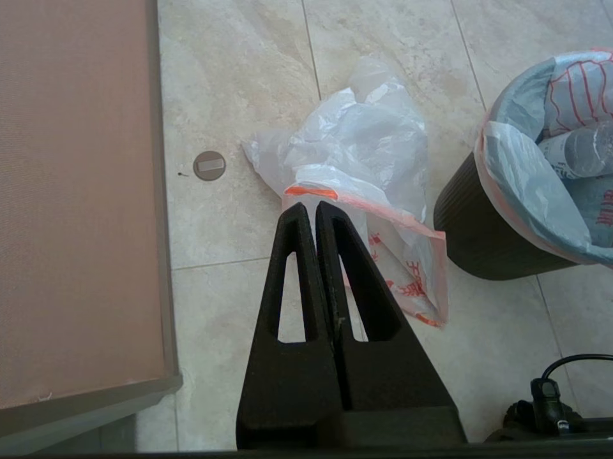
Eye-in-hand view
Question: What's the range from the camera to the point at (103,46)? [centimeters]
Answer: It's 52.2 cm away.

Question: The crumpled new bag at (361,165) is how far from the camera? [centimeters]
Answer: I'd estimate 48.4 cm.

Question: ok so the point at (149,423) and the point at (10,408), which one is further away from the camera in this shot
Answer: It would be the point at (149,423).

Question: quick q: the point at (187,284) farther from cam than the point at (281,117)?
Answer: No

